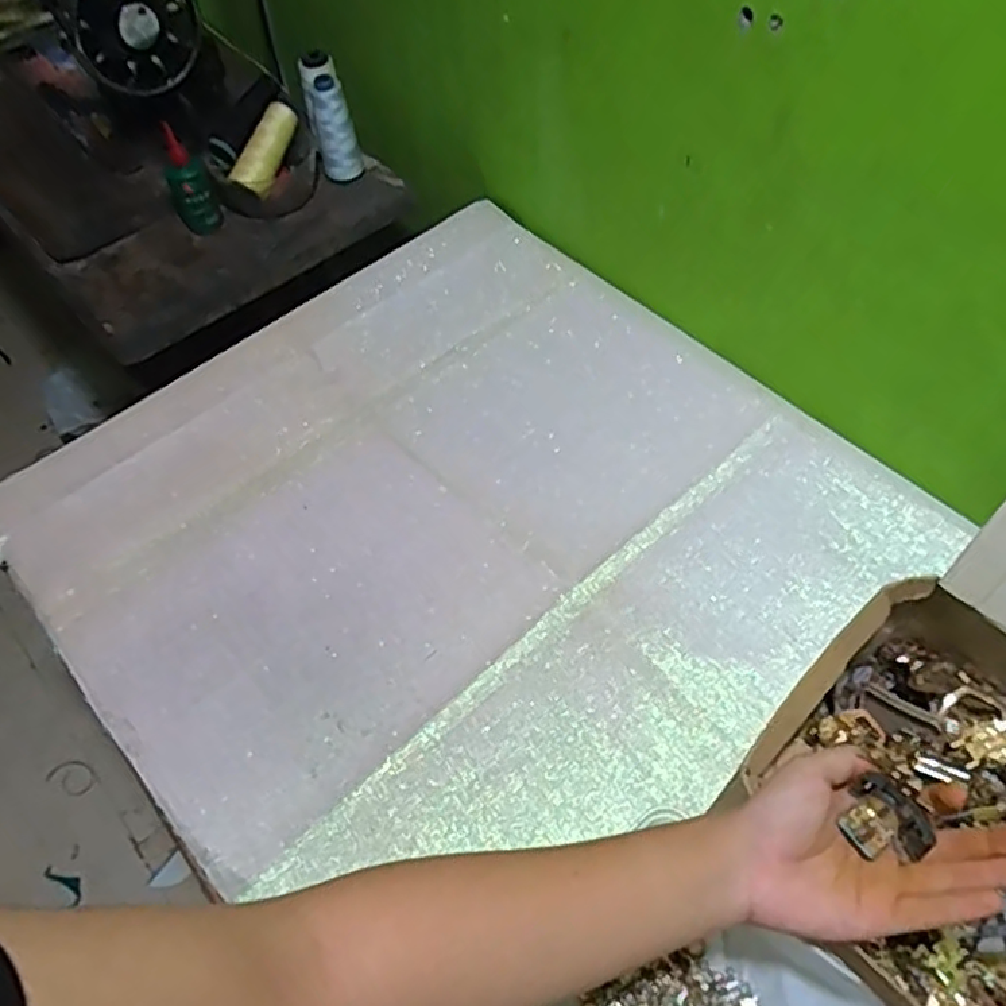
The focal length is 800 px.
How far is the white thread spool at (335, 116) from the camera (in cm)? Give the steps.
Edges: (309, 52), (349, 182)
Physical span ≈ 15.7 cm
Apparent span = √((349 − 309)² + (182 − 52)²) = 136 px
Depth = focal length × physical span ÷ apparent span = 800 × 15.7 ÷ 136 = 92.4 cm
